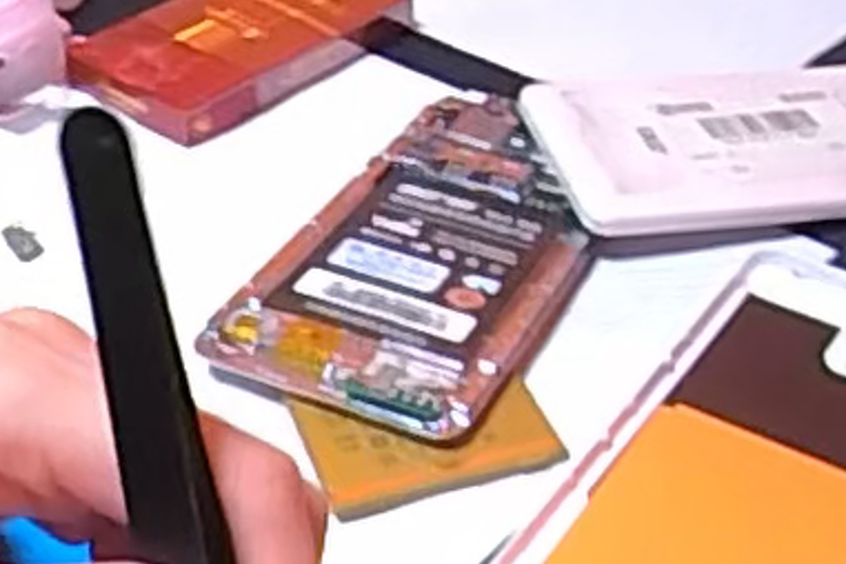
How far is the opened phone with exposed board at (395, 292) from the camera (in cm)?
35.9
